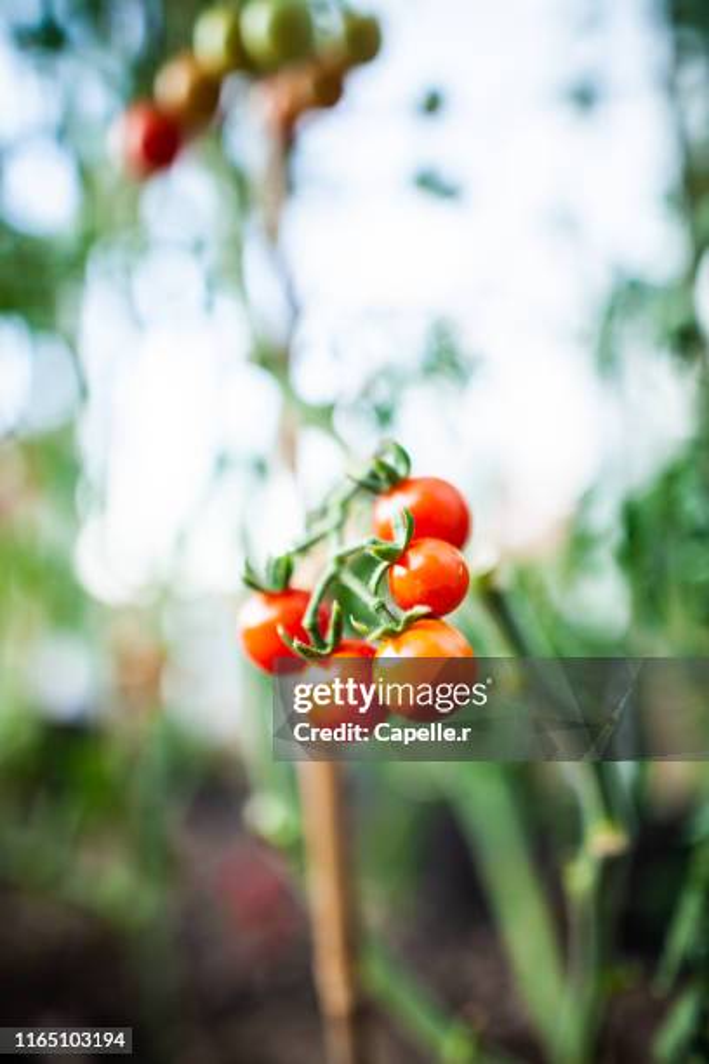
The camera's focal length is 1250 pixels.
- Width of the ripe tomato located at (421, 666) please. In m, please.
- 0.028 m
- Width of the tomato calyx located at (315, 633) please. In m, please.
- 0.018 m
- How far from the camera would you say the tomato cluster located at (405, 579) is (m)?
- 0.360 m
